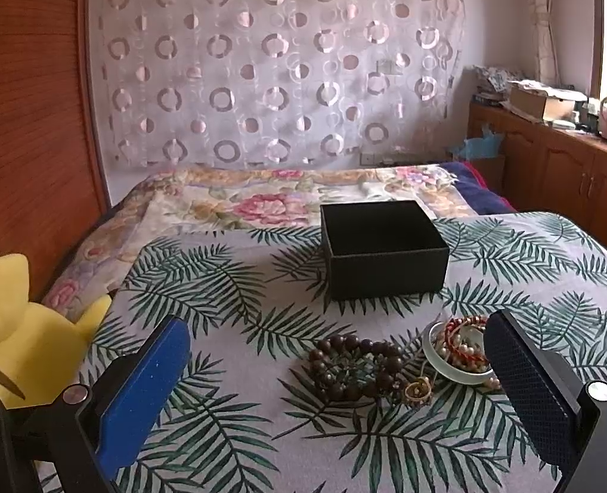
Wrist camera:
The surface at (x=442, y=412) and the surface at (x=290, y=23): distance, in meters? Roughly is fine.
Roughly 2.12 m.

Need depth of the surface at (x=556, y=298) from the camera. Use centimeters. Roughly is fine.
The surface at (x=556, y=298) sits about 35 cm away.

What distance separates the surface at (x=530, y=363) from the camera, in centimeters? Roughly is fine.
Close to 8 cm.

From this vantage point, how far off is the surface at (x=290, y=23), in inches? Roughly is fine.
72 in or so.

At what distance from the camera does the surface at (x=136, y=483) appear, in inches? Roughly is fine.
Depth: 8 in.

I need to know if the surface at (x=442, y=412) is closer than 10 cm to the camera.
no

